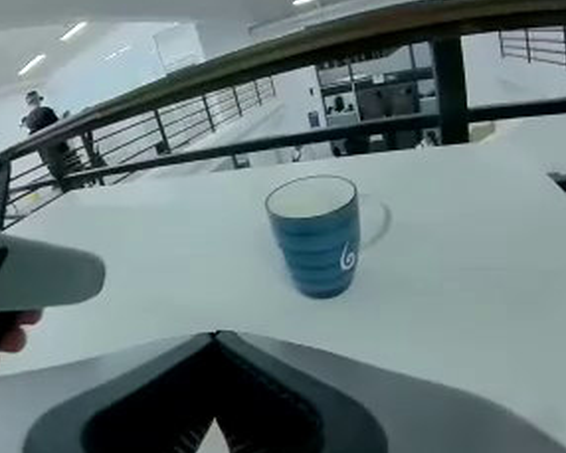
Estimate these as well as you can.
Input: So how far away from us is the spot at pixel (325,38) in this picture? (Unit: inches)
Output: 21.9 inches
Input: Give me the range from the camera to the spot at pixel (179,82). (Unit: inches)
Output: 27.1 inches
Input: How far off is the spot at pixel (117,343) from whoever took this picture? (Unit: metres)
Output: 0.266 metres
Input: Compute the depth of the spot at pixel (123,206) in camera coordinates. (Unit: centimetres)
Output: 61.8 centimetres
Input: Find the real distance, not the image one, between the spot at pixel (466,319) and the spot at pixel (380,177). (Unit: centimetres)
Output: 28.8 centimetres
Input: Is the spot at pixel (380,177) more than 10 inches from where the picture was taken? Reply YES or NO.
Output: YES
